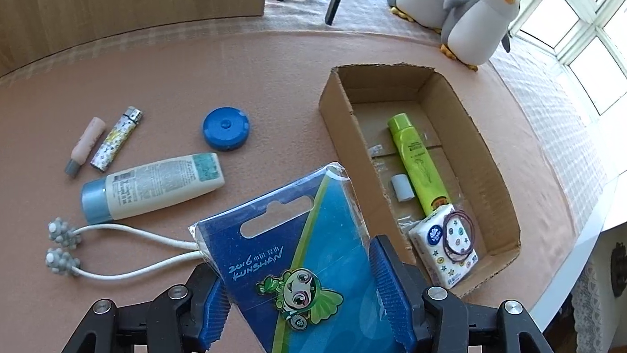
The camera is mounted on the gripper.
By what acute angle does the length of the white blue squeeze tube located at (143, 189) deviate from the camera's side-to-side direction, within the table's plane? 23°
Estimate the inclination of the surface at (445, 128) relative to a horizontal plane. 80°
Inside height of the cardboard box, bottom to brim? 2.4 inches
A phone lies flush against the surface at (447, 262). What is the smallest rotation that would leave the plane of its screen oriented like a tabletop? 20°
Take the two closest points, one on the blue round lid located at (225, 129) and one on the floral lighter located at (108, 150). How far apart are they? 3.1 inches
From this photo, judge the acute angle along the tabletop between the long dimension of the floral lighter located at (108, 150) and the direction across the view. 73°
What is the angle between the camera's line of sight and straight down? 29°
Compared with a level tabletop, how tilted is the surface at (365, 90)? 80°
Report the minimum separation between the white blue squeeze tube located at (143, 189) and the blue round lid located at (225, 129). 0.6 inches
